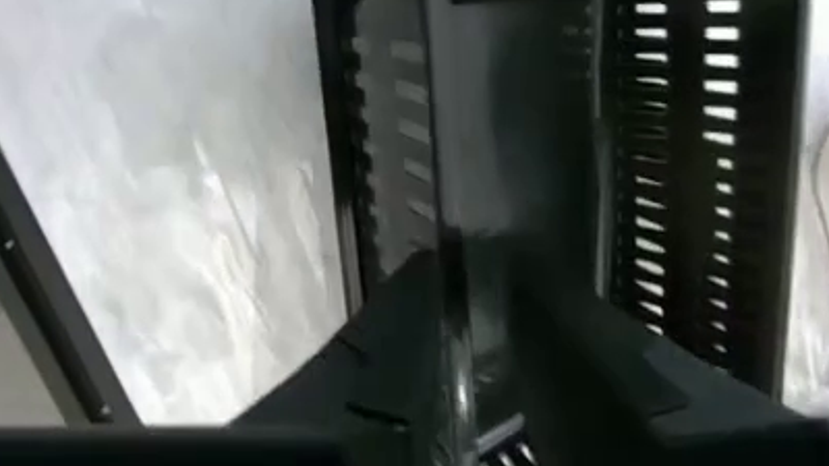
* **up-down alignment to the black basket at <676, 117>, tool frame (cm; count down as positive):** -0.7
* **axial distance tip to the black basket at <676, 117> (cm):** 7.5
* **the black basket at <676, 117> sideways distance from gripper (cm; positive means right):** 5.5
